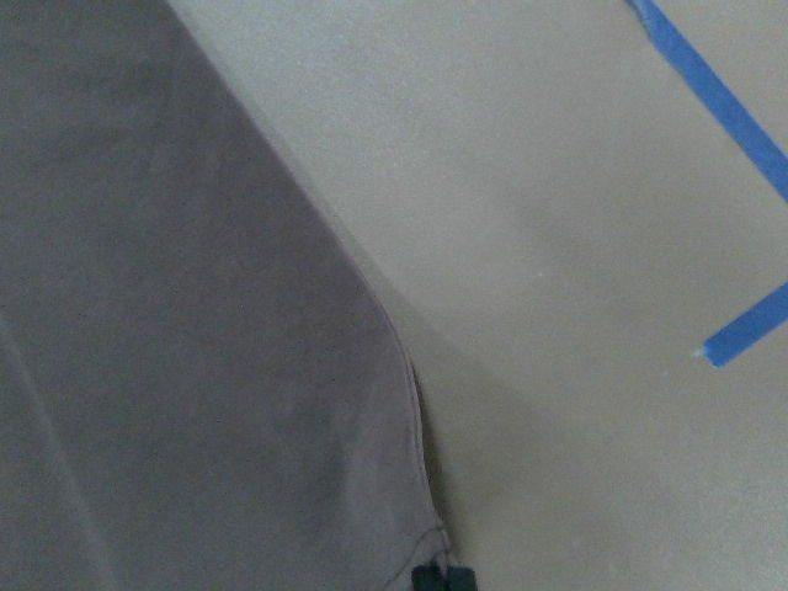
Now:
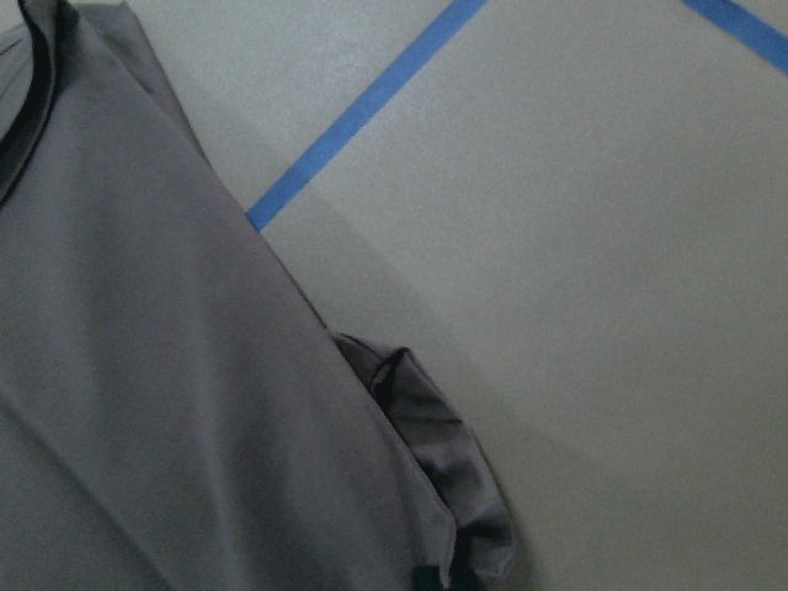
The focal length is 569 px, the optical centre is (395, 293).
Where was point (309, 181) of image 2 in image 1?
out of view
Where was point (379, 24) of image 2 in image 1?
out of view
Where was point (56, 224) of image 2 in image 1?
out of view
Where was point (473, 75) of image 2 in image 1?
out of view
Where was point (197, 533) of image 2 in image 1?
out of view
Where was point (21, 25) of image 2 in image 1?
out of view
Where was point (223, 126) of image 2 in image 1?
out of view
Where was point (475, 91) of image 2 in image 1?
out of view
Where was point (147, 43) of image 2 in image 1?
out of view
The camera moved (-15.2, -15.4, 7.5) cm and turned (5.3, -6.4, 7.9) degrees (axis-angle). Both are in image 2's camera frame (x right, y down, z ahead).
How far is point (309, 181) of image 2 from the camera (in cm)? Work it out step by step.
Same point in image 1: out of view, so can't triangulate
Estimated depth ≈ 21.7 cm
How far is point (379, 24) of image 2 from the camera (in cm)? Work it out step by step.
Same point in image 1: out of view, so can't triangulate
Estimated depth ≈ 22.1 cm
